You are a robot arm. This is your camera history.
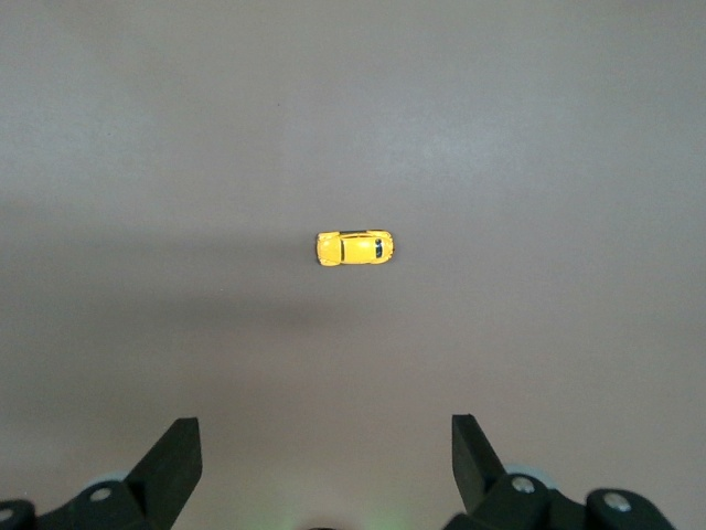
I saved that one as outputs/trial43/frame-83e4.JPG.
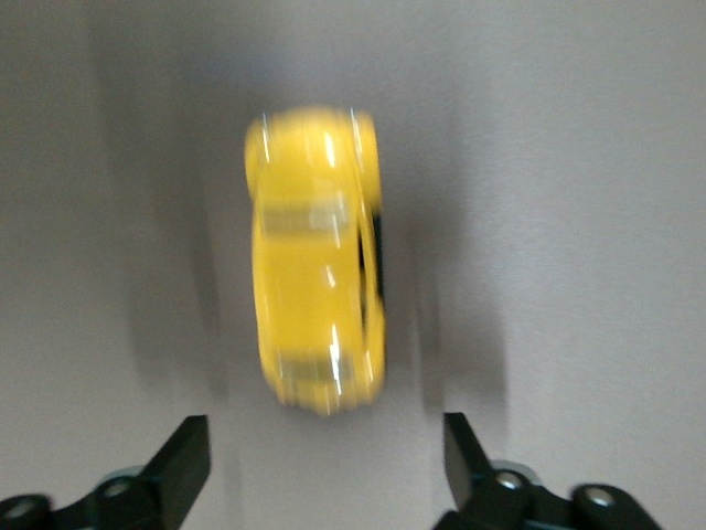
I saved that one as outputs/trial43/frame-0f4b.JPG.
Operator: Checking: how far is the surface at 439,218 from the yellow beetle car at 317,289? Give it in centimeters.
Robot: 5.8
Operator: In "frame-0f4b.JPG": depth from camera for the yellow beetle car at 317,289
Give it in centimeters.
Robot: 12.9
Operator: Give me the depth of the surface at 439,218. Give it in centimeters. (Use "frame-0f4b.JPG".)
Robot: 15.9
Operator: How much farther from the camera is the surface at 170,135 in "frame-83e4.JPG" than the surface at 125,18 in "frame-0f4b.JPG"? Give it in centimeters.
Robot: 42.8
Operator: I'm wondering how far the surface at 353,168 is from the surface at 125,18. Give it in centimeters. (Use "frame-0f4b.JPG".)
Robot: 11.4
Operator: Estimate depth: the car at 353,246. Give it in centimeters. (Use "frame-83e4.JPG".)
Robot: 57.5
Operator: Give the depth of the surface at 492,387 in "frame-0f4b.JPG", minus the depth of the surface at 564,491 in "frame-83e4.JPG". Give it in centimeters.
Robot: -51.2
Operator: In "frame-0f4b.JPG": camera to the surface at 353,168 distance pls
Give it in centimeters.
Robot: 13.1
